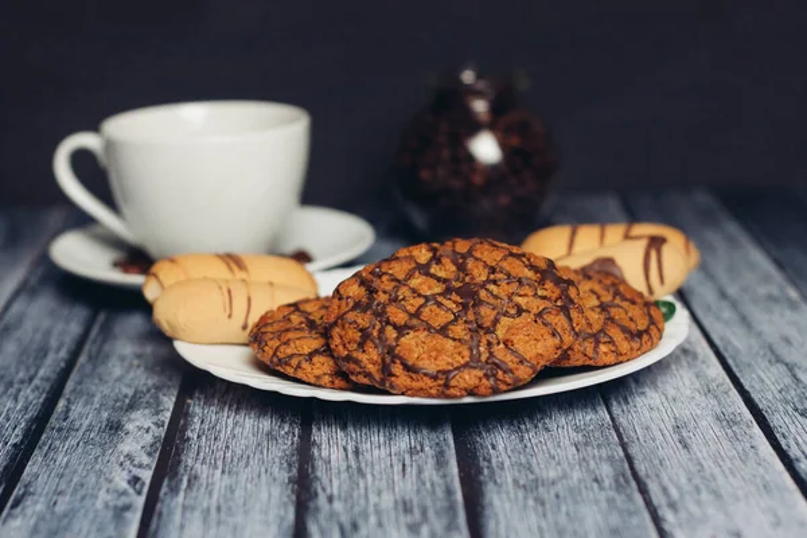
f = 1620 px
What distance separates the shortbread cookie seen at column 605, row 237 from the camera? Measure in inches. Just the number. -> 24.7
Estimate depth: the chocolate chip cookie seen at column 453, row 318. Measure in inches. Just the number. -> 20.5
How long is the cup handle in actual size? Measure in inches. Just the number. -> 2.1
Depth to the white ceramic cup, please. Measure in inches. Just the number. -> 25.4
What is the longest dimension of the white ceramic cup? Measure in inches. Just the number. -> 4.0
